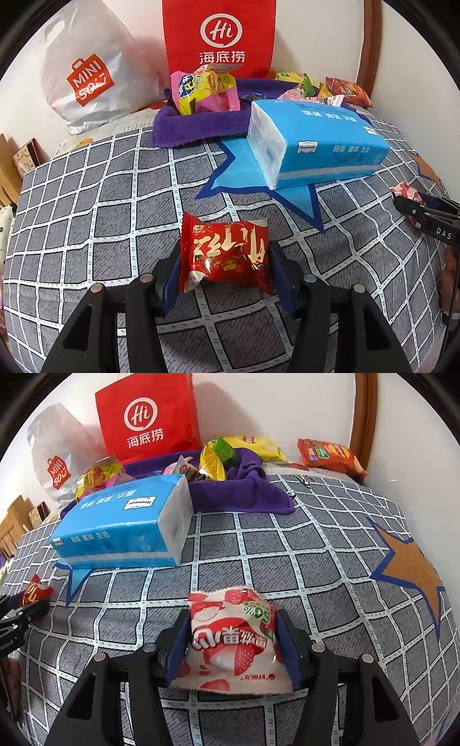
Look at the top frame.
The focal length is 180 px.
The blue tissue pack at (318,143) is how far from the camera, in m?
0.120
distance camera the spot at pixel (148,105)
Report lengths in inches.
12.4
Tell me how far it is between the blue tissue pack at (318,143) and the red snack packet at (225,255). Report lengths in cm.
10.7
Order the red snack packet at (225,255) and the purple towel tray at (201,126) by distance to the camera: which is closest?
red snack packet
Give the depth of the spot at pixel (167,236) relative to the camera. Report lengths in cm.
12.8
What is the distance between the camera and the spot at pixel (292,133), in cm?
12.1
